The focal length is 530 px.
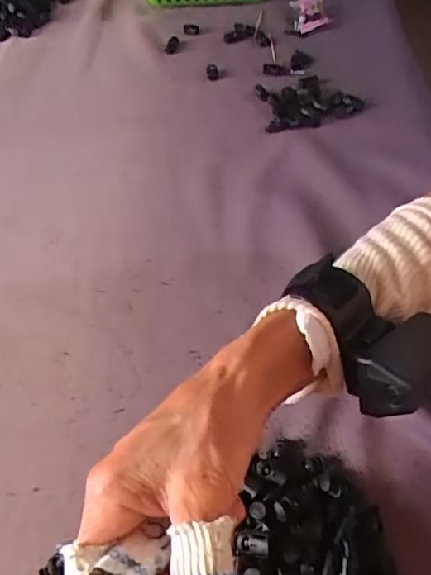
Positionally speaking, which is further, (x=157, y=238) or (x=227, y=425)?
(x=157, y=238)

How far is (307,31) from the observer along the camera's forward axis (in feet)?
2.24

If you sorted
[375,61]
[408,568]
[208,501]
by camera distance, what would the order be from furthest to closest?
[375,61], [408,568], [208,501]

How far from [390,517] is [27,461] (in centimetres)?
25.1

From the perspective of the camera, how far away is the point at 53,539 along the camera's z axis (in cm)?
35.1

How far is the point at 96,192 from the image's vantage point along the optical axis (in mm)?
531

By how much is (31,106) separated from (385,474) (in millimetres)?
531

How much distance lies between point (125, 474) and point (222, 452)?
4.1 cm

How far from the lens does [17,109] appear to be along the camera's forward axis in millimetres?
619

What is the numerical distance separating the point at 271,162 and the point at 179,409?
375 millimetres

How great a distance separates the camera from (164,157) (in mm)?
550

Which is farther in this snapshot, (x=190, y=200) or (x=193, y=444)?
(x=190, y=200)

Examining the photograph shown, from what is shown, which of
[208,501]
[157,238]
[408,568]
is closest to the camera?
[208,501]

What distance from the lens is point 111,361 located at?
1.402 ft

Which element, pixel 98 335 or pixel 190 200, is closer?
pixel 98 335

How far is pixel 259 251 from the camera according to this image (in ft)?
1.61

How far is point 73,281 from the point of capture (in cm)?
47.7

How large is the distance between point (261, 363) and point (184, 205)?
29.7 cm

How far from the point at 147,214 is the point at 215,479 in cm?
34.5

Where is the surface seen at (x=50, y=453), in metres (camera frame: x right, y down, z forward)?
(-0.119, 0.120, 0.386)

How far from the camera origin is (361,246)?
330 millimetres

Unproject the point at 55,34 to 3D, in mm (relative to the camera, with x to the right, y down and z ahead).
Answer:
(-218, -345, 721)

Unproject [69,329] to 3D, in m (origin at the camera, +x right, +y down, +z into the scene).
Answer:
(-0.122, 0.035, 0.445)
